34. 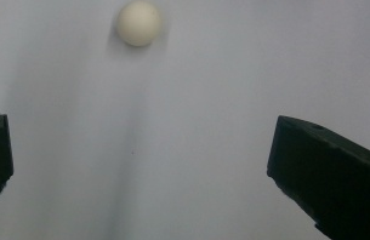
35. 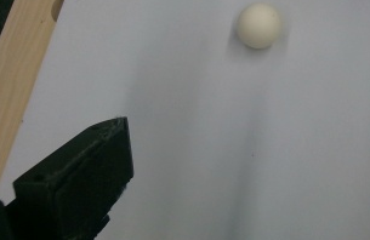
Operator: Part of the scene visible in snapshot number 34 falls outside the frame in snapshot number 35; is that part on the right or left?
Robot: Right.
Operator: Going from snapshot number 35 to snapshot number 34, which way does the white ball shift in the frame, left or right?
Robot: Left.
